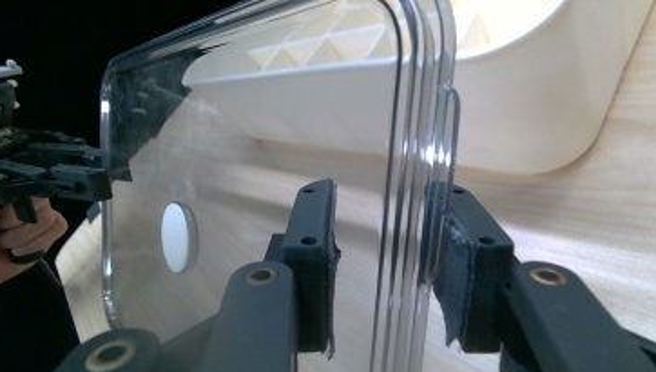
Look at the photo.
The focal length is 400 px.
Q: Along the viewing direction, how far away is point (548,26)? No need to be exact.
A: 11 centimetres
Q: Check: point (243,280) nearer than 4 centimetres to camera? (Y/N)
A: N
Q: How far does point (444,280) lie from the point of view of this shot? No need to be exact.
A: 8 centimetres
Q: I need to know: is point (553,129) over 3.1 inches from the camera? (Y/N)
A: Y
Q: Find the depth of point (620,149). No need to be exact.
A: 16 centimetres
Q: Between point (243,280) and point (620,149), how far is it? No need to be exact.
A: 16 centimetres
